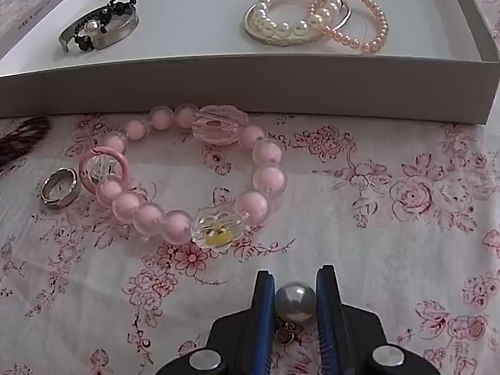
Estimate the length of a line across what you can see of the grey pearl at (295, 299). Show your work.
True span ~ 1.3 cm
Opposite edges: (295, 281), (295, 323)
Span in pixels = 323 - 281 = 42 px
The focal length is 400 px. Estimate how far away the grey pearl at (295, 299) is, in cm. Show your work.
Depth = focal length * true span / span in pixels = 400 * 1.3 / 42 = 12.4 cm
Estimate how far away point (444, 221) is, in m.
0.140
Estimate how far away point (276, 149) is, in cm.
15.8
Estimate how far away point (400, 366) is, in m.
0.072
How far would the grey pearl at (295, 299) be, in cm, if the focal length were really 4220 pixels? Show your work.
Depth = focal length * true span / span in pixels = 4220 * 1.3 / 42 = 130.6 cm
